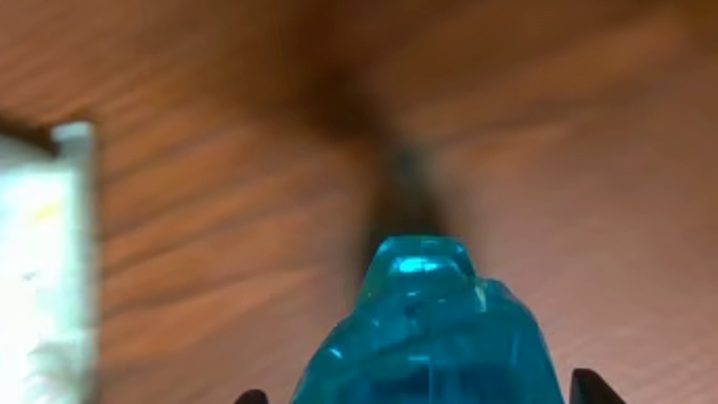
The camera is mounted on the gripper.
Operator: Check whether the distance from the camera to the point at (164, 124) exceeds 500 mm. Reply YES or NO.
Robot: NO
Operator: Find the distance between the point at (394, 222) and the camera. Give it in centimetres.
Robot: about 22.2 cm
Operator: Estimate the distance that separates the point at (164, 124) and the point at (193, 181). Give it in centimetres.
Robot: about 2.2 cm
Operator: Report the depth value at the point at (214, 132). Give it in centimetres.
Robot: about 23.0 cm
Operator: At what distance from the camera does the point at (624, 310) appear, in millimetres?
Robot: about 212 mm
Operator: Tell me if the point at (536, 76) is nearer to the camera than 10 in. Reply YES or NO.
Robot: YES
